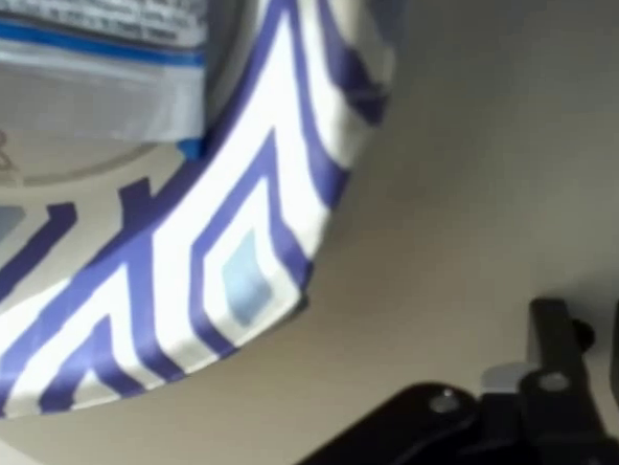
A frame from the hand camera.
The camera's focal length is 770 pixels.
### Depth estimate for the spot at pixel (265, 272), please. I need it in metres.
0.120 m

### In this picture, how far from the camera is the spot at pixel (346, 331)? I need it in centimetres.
17.4 cm

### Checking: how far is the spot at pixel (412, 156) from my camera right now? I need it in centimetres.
14.7 cm

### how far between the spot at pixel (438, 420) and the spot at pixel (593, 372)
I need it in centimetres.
7.9 cm

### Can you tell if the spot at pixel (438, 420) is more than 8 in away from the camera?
No

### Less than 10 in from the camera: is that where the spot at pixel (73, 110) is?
Yes

